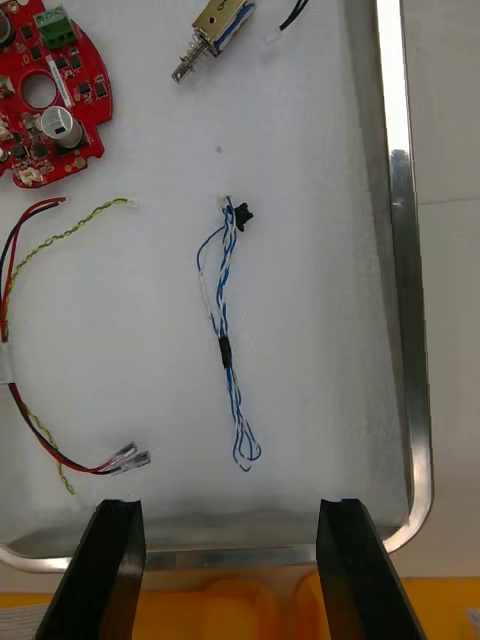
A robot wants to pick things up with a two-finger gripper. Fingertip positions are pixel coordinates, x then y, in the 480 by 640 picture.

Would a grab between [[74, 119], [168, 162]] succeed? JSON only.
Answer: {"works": false, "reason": "finger_hits_object"}

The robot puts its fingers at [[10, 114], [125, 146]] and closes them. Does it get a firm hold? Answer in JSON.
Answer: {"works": true}

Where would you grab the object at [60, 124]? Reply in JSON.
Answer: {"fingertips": [[48, 162], [88, 100]]}

